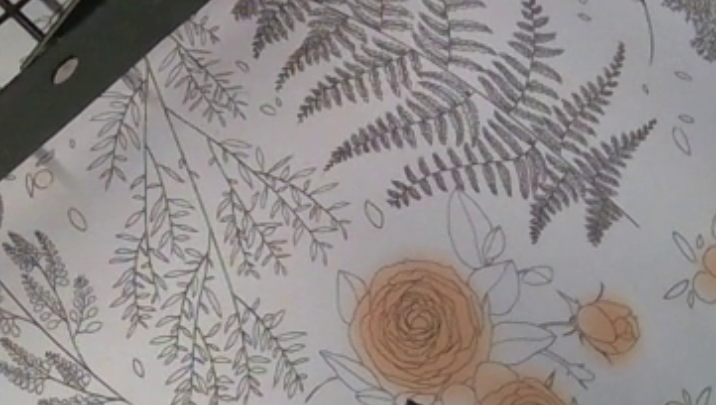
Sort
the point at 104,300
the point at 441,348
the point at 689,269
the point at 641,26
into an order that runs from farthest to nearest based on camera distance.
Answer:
the point at 641,26
the point at 689,269
the point at 441,348
the point at 104,300

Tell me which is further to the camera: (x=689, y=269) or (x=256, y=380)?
(x=689, y=269)

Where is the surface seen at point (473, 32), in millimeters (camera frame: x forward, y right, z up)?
(293, 37, 57)

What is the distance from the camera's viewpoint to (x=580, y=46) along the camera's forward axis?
0.988 feet

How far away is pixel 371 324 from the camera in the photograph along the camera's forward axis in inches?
10.14

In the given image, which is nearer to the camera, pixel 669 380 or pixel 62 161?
pixel 62 161

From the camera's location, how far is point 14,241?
0.238 metres

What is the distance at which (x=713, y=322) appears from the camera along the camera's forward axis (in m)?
0.284

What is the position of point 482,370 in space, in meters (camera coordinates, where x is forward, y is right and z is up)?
(0.262, 0.035, -0.049)

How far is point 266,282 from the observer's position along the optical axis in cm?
25.3

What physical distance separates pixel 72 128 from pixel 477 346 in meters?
0.138

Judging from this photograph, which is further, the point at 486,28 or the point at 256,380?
the point at 486,28

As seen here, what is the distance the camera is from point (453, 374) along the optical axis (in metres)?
0.259

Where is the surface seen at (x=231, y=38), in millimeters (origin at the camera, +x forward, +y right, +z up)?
(272, -41, 53)

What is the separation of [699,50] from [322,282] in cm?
15.5

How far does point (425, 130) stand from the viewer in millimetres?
279

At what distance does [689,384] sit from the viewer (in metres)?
0.276

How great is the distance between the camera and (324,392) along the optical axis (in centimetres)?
24.9

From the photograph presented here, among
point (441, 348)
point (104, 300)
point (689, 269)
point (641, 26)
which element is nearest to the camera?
point (104, 300)

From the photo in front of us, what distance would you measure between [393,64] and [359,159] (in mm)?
36

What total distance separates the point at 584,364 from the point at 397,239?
0.065 m

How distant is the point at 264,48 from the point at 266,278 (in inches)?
2.96

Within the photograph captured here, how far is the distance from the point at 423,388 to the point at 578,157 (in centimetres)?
9.1
